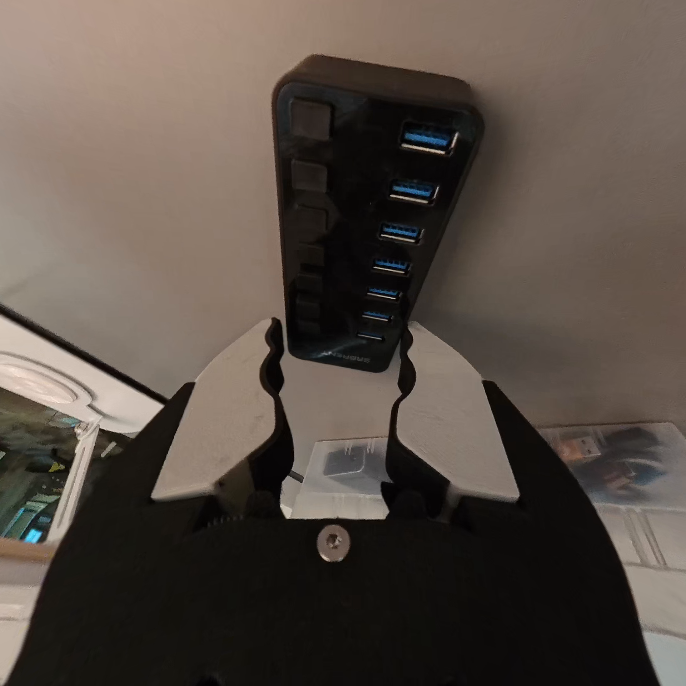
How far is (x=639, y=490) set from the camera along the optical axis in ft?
0.53

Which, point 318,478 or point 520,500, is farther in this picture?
point 318,478

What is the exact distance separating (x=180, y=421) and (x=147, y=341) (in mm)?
152

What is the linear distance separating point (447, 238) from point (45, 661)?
137 mm

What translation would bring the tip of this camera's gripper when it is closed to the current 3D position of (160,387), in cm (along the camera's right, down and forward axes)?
(-16.0, 4.8, 10.9)

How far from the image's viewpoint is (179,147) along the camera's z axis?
0.324 feet

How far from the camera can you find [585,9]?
0.210 ft

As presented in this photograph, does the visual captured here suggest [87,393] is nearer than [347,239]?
No

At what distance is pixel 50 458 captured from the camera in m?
4.51

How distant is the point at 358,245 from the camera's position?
9.0 centimetres

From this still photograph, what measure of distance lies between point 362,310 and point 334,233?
3.3 cm

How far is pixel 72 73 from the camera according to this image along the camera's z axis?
87mm

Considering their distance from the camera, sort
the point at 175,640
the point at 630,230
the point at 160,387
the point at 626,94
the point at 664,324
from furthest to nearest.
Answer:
the point at 160,387, the point at 664,324, the point at 630,230, the point at 626,94, the point at 175,640

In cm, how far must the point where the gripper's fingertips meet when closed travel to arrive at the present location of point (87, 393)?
27.6

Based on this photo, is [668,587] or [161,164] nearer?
[161,164]

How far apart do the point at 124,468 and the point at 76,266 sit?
0.14 meters

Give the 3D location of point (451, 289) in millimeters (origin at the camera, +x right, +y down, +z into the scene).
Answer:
(48, -24, 128)

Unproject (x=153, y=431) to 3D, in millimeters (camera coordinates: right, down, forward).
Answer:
(-49, 23, 75)

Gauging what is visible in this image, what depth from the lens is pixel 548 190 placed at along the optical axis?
9.3cm

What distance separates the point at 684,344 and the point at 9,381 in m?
0.49

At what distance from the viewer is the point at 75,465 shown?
0.28 meters

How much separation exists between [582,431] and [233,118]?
258 mm

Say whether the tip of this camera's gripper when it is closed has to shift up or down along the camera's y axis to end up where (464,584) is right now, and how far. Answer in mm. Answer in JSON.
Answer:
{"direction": "down", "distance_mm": 47}

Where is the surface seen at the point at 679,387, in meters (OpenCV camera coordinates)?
(0.180, 0.024, 0.154)

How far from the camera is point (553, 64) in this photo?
7.1cm

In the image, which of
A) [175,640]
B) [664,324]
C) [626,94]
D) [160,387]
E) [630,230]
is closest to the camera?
[175,640]

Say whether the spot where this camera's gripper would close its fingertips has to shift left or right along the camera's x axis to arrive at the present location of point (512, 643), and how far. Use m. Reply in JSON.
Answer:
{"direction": "right", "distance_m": 0.024}
